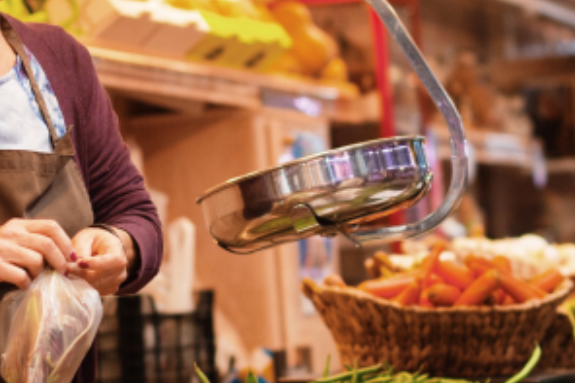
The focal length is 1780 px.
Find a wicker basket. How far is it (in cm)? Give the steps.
Position in the image: (434, 333)
Edge pixels: (325, 323), (541, 339)
Size in pixels = √((541 - 325)² + (339 - 323)²) = 217 px
True size ≈ 33.6 cm
Distance from the camera = focal length × true size / size in pixels = 1780 × 33.6 / 217 = 275.6 cm
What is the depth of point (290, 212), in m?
2.065
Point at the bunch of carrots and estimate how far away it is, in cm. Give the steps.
Position in the image: (461, 282)
Edge pixels: (358, 286), (564, 278)
Size in pixels = √((564 - 358)² + (286 - 278)²) = 206 px
True size ≈ 33.0 cm
Distance from the camera = focal length × true size / size in pixels = 1780 × 33.0 / 206 = 285.1 cm
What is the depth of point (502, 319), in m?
2.750
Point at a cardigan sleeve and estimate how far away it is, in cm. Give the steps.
Position in the image: (115, 175)
Edge pixels: (70, 39), (148, 280)
Size in pixels = √((148 - 70)² + (280 - 39)²) = 253 px
True size ≈ 34.4 cm
Distance from the camera = focal length × true size / size in pixels = 1780 × 34.4 / 253 = 242.0 cm
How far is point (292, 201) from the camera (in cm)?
203.7
